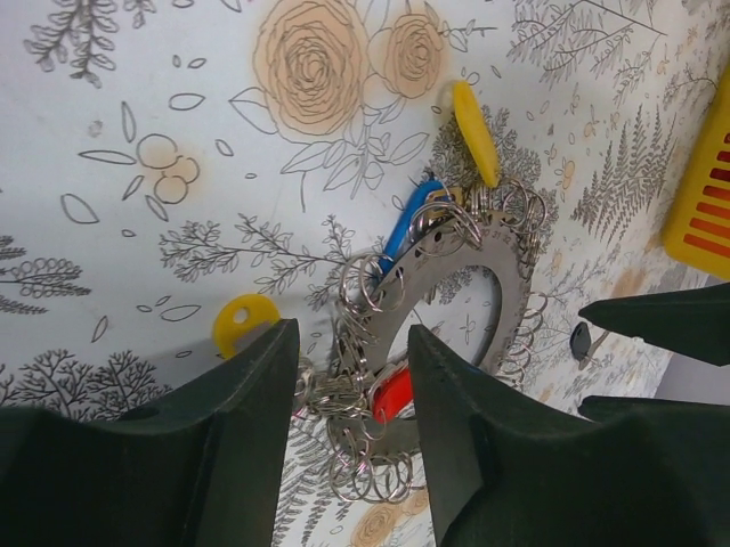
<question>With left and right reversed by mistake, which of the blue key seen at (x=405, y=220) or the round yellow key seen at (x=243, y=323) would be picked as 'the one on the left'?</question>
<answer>the blue key</answer>
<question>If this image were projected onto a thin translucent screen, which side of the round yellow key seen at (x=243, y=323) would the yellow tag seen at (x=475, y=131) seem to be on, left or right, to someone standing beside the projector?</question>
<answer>right</answer>
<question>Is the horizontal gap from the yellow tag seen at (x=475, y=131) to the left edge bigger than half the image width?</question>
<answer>yes</answer>
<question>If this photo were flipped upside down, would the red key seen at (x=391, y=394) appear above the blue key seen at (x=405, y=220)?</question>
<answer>yes</answer>
